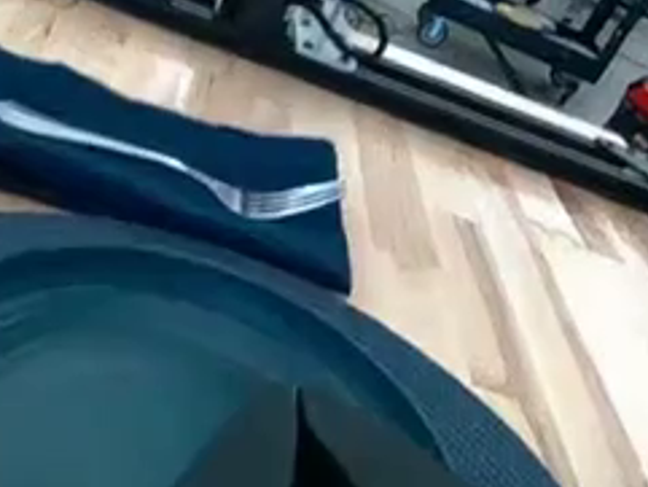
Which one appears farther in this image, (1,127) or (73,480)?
(1,127)

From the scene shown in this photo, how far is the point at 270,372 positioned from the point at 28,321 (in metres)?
0.101

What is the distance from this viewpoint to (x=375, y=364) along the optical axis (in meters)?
0.353

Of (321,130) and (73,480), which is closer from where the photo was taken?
(73,480)

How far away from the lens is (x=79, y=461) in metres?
0.281

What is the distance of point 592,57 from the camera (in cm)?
354.0

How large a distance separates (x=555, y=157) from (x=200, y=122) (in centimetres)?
34.6

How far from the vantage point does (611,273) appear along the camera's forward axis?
0.621 m

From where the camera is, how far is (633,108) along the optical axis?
9.798 feet

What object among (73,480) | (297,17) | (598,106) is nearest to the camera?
(73,480)

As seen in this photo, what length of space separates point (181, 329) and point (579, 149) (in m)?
0.519

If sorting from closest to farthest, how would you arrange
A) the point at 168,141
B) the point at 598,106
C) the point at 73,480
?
the point at 73,480 < the point at 168,141 < the point at 598,106

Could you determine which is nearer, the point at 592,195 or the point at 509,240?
the point at 509,240

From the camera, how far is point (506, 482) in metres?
0.378

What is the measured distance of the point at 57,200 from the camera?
0.412 metres

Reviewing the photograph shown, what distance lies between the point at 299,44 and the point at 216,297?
1.195 ft

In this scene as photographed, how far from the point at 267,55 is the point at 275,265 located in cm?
28.0

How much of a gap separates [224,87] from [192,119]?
4.64 inches

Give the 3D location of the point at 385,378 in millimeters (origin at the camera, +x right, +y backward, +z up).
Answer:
(23, -351, -53)

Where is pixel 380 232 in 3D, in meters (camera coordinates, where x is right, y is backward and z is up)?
(0.031, -0.525, 0.006)

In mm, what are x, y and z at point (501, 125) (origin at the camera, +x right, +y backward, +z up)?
(141, -740, 95)

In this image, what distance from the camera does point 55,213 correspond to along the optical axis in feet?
1.304

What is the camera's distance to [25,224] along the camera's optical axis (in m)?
0.383
